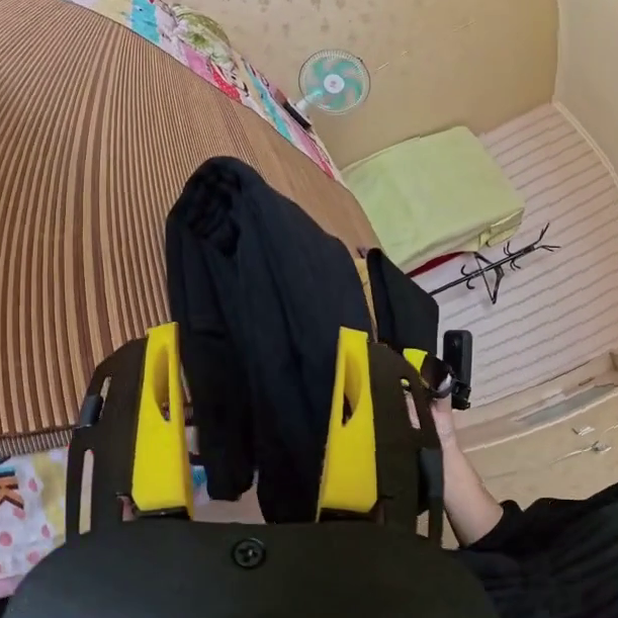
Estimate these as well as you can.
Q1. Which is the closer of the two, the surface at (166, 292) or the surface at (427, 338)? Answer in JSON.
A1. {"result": "surface at (166, 292)"}

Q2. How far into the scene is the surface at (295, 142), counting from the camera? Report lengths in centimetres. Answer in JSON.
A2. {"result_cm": 93.9}

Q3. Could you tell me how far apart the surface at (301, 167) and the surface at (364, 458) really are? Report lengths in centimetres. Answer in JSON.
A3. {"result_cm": 89.1}

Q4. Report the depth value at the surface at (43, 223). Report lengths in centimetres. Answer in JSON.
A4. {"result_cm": 14.7}

